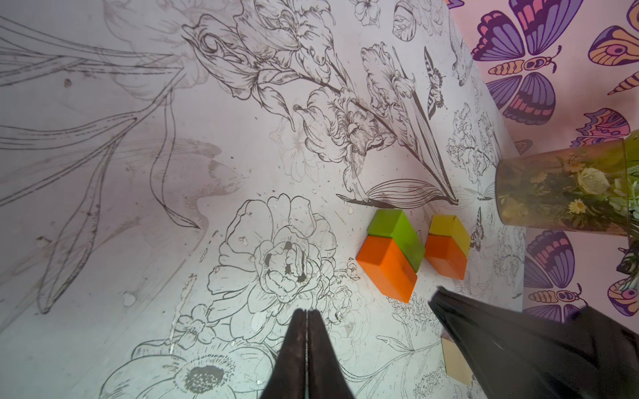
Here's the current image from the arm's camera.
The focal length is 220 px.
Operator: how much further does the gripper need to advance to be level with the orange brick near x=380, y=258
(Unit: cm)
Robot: Approximately 9.5 cm.
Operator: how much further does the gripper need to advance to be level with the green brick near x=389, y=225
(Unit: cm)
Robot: Approximately 12.1 cm.
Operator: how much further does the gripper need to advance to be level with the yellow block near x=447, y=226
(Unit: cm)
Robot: Approximately 18.3 cm.
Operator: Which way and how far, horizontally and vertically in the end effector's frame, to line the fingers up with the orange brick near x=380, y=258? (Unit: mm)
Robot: Right by 65 mm, then down by 52 mm.
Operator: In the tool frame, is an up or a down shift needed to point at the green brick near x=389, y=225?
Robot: Down.
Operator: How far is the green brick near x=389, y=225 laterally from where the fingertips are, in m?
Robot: Right by 0.078 m.
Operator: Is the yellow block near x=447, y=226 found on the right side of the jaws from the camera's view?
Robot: Yes.
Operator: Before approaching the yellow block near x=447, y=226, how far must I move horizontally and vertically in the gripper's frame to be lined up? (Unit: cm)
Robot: Right by 18.2 cm, then down by 7.9 cm.
